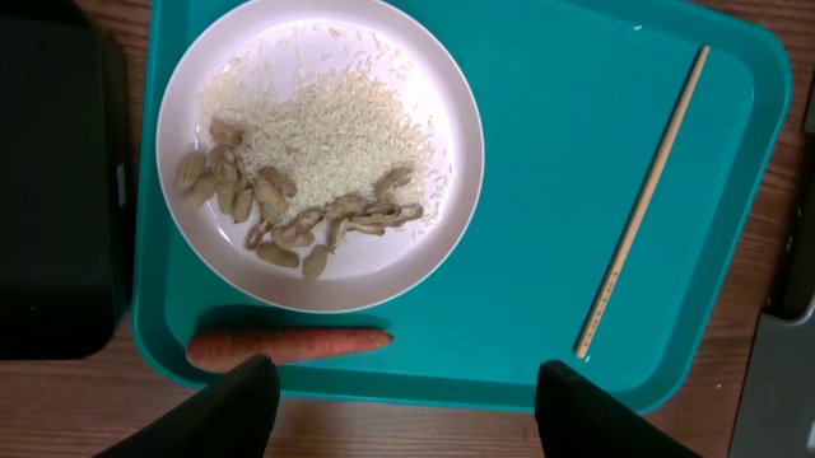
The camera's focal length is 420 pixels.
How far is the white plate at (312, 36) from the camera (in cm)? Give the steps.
Physical size: about 18.5 cm
Edges: (157, 156), (483, 156)
Size in pixels = 483 - 157 = 326 px
Depth = focal length * physical size / size in pixels = 420 * 18.5 / 326 = 23.8 cm
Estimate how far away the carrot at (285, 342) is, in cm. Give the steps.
Physical size: about 12.0 cm
Edges: (187, 355), (379, 330)
Size in pixels = sqrt((379 - 187)^2 + (355 - 330)^2) = 194 px
Depth = focal length * physical size / size in pixels = 420 * 12.0 / 194 = 26.0 cm
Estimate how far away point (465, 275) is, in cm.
29.4
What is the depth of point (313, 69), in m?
0.237
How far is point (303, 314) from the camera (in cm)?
27.7
